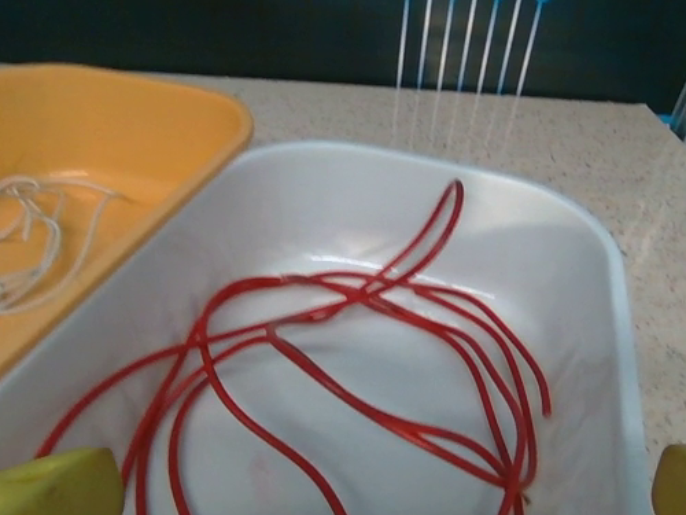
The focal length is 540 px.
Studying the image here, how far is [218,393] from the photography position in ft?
0.629

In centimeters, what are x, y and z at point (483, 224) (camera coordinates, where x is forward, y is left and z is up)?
(24.2, -6.4, 1.5)

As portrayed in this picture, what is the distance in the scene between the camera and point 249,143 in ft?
0.796

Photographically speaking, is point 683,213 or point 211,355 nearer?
point 211,355

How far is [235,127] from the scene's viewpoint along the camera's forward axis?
0.261m

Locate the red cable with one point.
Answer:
(350, 294)

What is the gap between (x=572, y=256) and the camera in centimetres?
21.3

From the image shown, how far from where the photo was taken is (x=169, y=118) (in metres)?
0.290

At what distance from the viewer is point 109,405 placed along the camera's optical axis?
0.590ft

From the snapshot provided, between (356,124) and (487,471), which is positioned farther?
(356,124)

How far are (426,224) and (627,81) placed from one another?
347mm

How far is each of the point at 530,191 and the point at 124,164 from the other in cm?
22.4

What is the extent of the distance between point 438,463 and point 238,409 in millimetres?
75

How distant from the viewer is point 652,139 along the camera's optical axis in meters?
0.424

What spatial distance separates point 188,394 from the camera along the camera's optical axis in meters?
0.209

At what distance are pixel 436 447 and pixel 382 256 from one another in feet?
0.334

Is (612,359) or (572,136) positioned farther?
(572,136)

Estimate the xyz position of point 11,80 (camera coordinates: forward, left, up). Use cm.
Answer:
(29.2, 17.2, 9.2)
